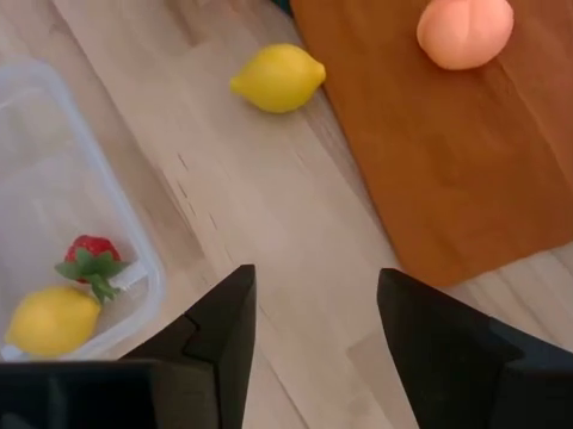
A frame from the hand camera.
- In image coordinates, must the lemon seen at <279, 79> move up or down to reach the strawberry seen at <93, 262>?
= down
- Which way — left or right — should the gripper slide to avoid the strawberry seen at <93, 262>?
= right
- Which way must the lemon move to reach the strawberry seen at <93, 262>, left or right?
= left
